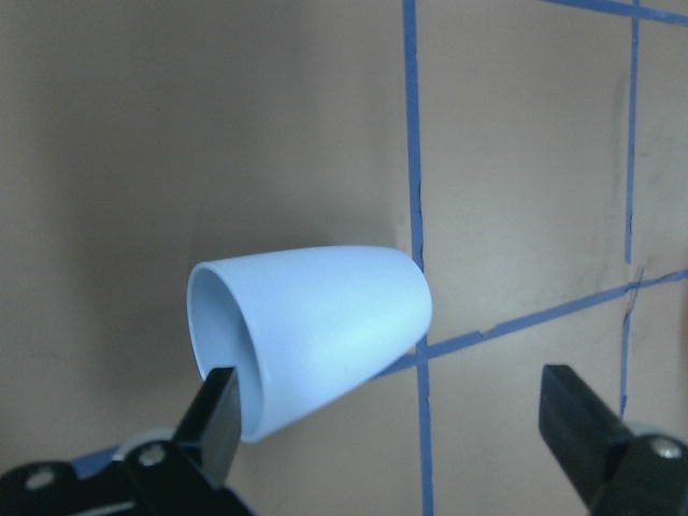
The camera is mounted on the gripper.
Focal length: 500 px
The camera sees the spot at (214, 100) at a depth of two hundred forty-eight millimetres.
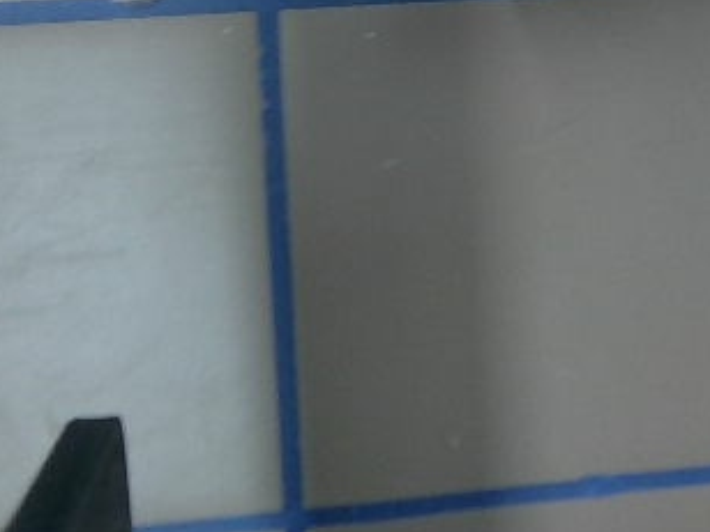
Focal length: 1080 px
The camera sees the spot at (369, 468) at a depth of five hundred fifteen millimetres.
